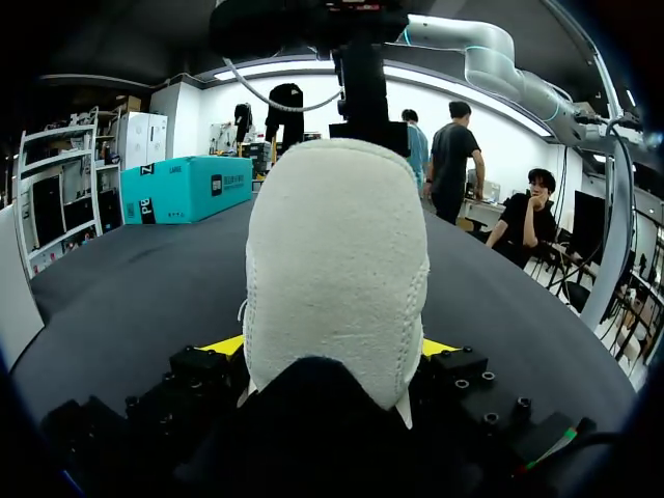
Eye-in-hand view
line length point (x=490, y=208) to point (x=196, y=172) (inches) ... 137
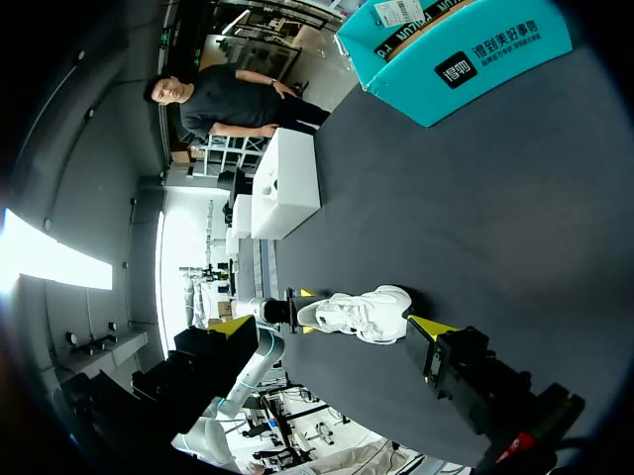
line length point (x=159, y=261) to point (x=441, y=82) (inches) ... 206
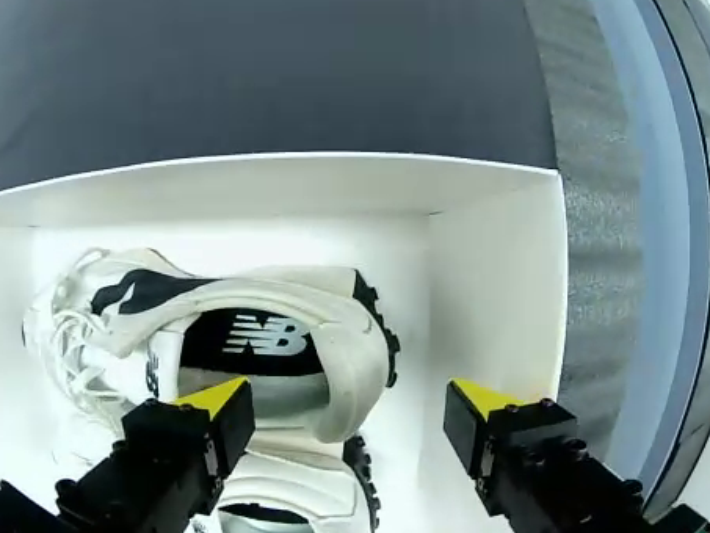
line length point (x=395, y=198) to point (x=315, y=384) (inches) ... 4
